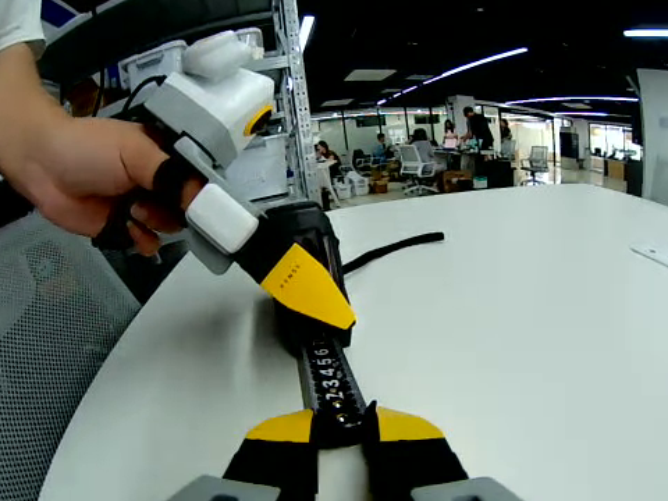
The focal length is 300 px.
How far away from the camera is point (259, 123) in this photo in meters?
0.19

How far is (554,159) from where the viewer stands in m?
4.43

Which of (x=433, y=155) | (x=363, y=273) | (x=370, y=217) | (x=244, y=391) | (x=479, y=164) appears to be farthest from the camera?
(x=433, y=155)

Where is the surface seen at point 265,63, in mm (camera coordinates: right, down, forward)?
(-245, -654, 854)

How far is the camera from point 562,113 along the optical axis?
453.0 cm

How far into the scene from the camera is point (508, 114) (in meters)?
5.10

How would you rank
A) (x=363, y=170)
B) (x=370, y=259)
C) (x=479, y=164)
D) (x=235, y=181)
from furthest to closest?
(x=363, y=170)
(x=479, y=164)
(x=235, y=181)
(x=370, y=259)

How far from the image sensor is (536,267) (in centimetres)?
23.2

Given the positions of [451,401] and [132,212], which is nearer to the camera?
[451,401]

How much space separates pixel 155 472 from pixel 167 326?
6.31 inches

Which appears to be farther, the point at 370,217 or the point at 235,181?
the point at 235,181

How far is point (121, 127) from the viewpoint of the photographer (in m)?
0.14

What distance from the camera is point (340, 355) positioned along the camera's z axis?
148 mm

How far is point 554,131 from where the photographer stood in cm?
467.4

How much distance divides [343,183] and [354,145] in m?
1.34

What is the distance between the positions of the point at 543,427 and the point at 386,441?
0.08 meters

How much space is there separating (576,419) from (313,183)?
100.9cm

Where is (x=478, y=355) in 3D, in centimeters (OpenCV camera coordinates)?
(8.2, 5.9, 14.5)

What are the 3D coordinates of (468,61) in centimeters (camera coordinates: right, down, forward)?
(231.7, -343.0, 406.0)

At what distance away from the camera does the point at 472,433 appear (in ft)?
0.32

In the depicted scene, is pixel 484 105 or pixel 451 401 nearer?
pixel 451 401

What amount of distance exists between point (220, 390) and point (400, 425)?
0.11 m

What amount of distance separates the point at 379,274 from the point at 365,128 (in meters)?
6.13
